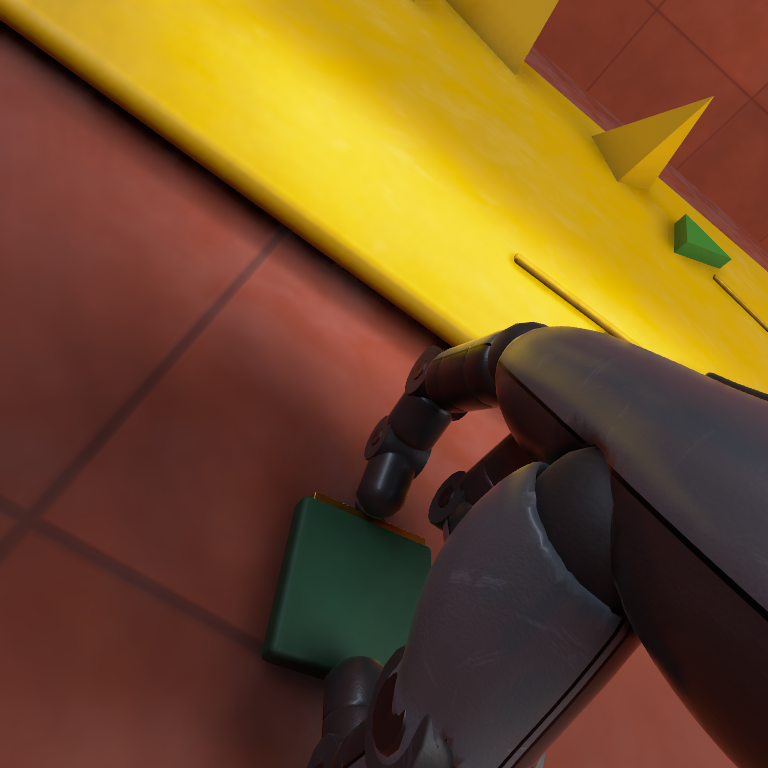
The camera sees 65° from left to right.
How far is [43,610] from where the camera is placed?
0.13 meters

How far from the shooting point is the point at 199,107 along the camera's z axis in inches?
9.55

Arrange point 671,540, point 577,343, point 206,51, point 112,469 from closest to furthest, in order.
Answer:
point 671,540 → point 577,343 → point 112,469 → point 206,51

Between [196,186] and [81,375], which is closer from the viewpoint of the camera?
[81,375]

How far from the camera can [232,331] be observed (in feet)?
0.67

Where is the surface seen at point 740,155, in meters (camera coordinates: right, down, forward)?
(0.856, -0.549, 1.435)

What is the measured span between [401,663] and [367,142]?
274 mm

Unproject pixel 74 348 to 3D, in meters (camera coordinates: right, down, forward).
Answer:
(-0.087, -0.010, 0.168)

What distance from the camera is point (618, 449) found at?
81mm

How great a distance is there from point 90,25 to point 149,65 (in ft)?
0.08

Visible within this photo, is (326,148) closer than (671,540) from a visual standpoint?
No

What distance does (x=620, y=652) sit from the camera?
0.272 ft

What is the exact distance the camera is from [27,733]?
0.375 ft

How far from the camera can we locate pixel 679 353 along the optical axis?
0.39 m

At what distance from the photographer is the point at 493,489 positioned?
3.72 inches

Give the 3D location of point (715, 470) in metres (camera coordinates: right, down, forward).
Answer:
(0.037, 0.010, 0.067)

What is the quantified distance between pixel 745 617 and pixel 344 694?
98 millimetres

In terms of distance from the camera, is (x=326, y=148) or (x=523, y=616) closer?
(x=523, y=616)

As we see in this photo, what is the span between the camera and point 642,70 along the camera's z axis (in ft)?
4.52

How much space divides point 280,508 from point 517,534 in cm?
10.4

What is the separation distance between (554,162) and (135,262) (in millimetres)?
397

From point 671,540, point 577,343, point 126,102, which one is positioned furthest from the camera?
point 126,102

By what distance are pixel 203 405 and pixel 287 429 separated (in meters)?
0.03
